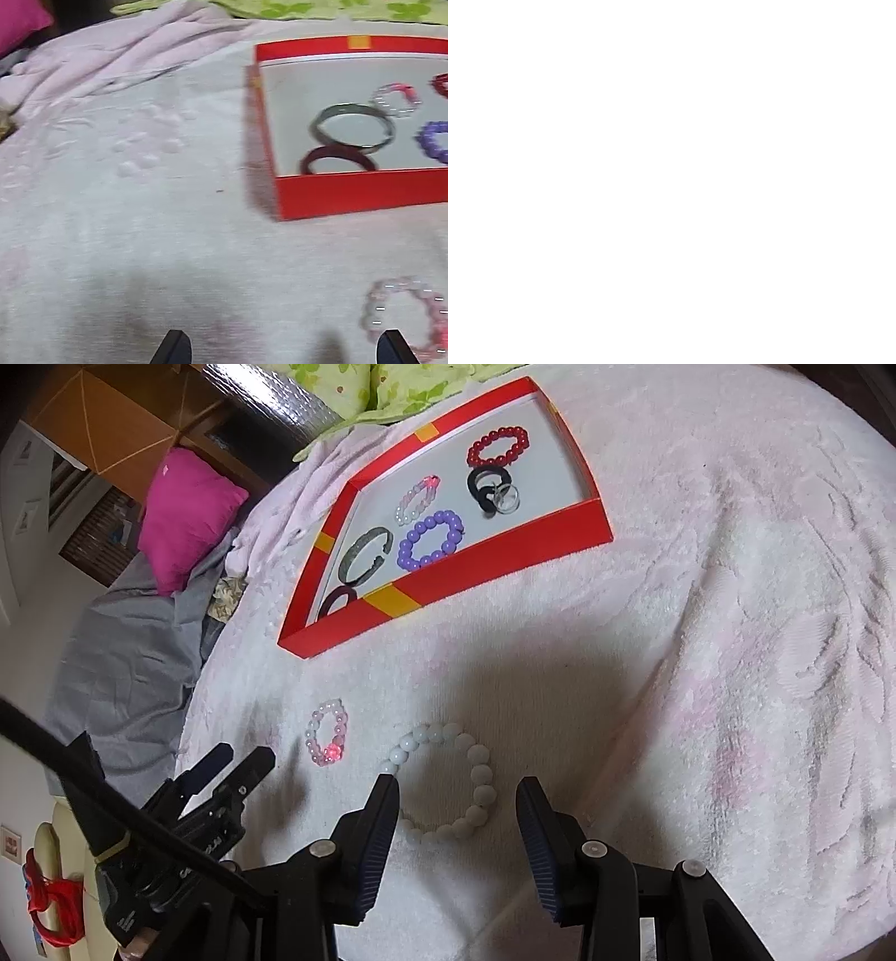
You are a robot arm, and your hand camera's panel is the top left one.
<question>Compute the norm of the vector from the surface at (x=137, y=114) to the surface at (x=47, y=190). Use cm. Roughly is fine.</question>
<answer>About 12cm.</answer>
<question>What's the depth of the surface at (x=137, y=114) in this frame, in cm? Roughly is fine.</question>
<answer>About 36cm.</answer>
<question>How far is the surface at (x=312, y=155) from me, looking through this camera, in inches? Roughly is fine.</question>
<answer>About 9in.</answer>
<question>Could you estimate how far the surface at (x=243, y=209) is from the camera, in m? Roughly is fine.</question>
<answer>About 0.22m.</answer>
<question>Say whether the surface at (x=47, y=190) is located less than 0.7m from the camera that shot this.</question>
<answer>Yes.</answer>
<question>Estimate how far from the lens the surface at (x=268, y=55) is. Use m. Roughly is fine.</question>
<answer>About 0.39m.</answer>
